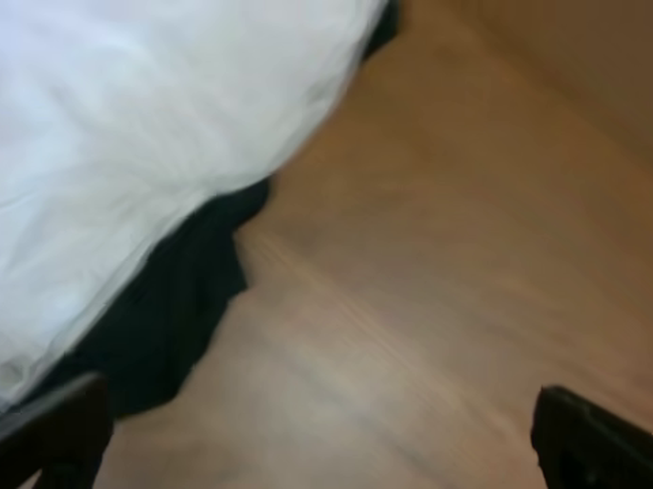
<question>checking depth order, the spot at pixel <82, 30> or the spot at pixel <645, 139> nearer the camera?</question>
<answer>the spot at pixel <82, 30></answer>
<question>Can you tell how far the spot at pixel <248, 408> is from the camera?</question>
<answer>about 33.5 cm</answer>
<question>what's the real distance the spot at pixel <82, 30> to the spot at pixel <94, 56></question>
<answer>about 2.6 cm</answer>
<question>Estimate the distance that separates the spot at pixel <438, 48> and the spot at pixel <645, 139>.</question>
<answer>about 26.9 cm</answer>
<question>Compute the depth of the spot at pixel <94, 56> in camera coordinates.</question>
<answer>about 33.8 cm</answer>
